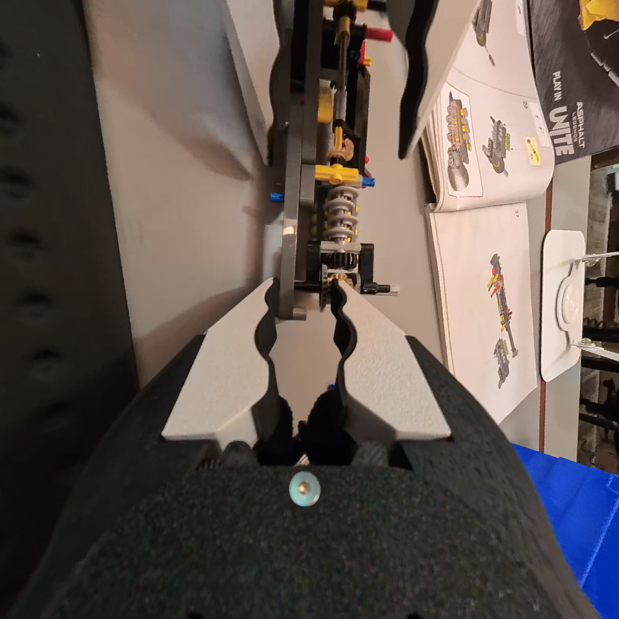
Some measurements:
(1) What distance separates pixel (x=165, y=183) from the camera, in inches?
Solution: 5.2
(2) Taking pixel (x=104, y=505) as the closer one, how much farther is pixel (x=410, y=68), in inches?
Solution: 2.7
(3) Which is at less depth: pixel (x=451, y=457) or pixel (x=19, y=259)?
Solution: pixel (x=451, y=457)
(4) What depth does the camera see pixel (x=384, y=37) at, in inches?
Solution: 6.0
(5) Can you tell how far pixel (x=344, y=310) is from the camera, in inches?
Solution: 4.2
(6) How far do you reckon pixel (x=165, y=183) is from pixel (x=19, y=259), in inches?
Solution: 2.7
